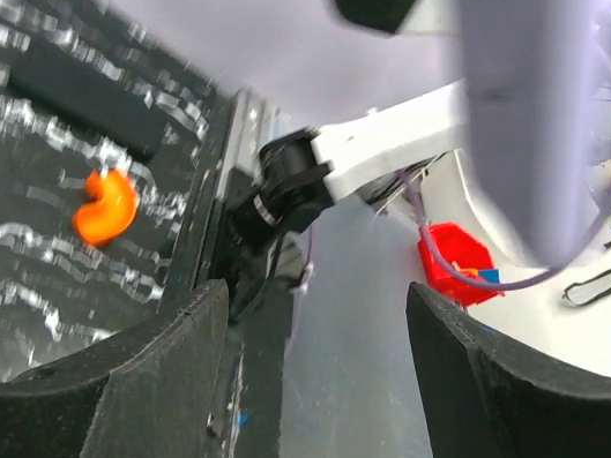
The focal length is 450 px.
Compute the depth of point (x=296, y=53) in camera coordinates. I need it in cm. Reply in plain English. Looking through the camera, point (x=296, y=53) is about 68.8 cm away.
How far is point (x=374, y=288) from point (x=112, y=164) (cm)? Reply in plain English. Measured point to point, point (x=374, y=288) and point (x=112, y=164) are 41.2 cm apart.
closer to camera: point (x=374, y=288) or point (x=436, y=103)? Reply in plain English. Of point (x=374, y=288) and point (x=436, y=103), the shallower in depth is point (x=436, y=103).
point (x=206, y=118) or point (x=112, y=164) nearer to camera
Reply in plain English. Between point (x=206, y=118) and point (x=112, y=164), the one that comes first in depth is point (x=112, y=164).
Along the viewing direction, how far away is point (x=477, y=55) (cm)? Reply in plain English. The estimated depth of point (x=477, y=55) from the camera is 11.7 cm.
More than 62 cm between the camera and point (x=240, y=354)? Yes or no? No.
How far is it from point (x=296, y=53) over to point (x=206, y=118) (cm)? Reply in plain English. The straight-line distance between point (x=296, y=53) and point (x=206, y=118) is 17.7 cm.
